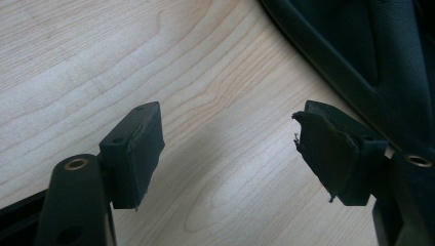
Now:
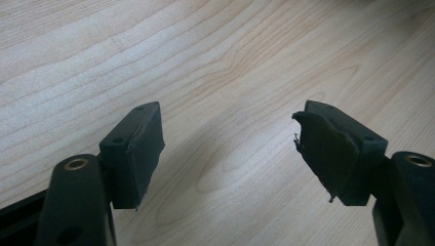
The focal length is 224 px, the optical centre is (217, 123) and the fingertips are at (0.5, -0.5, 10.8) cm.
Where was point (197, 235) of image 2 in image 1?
out of view
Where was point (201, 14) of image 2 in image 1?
[183, 46]
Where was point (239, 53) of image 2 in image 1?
[224, 83]
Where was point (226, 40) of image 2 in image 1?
[209, 71]
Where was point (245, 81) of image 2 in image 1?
[231, 112]
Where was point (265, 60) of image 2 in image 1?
[251, 88]
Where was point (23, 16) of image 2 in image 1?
[0, 67]
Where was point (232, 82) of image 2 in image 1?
[217, 115]
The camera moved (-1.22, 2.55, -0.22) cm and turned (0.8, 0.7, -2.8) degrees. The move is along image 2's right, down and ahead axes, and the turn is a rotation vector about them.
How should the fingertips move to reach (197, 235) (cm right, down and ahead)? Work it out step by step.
Match in image 1: out of view, so can't triangulate
Depth by eye ≈ 13.5 cm
Right of the camera = (x − centre x) × depth ÷ focal length = (197 − 217) × 13.5 ÷ 224 = -1.2 cm
Down from the camera = (y − centre y) × depth ÷ focal length = (235 − 123) × 13.5 ÷ 224 = 6.8 cm
From the fingertips = (right, down, depth) − fingertips = (-1.2, 6.8, 13.5) − (0.5, -0.5, 10.8) = (-1.7, 7.3, 2.7) cm
Is that point where the fingertips would close? no
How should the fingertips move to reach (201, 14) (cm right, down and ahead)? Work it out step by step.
Match in image 1: (183, 46)
Lens distortion: small
Without the rotation = (183, 46) rotated by (-0.8, -0.7, 2.8) degrees = (184, 48)
Shift in y = 48 − 14 = 34 px
Pixels from centre = 48 − 123 = -75 px
Depth = (focal length × move down − pixels from centre × move ahead) ÷ shift = (224 × 2.55 − (-75) × (-0.22)) ÷ 34 = (571.2 − 16.5) ÷ 34 = 554.7 ÷ 34 = 16.3 cm
Right of the camera = (x − centre x) × depth ÷ focal length = (201 − 217) × 16.3 ÷ 224 = -1.2 cm
Down from the camera = (y − centre y) × depth ÷ focal length = (14 − 123) × 16.3 ÷ 224 = -7.9 cm
From the fingertips = (right, down, depth) − fingertips = (-1.2, -7.9, 16.3) − (0.5, -0.5, 10.8) = (-1.7, -7.4, 5.5) cm
Is that point where the fingertips would close? no
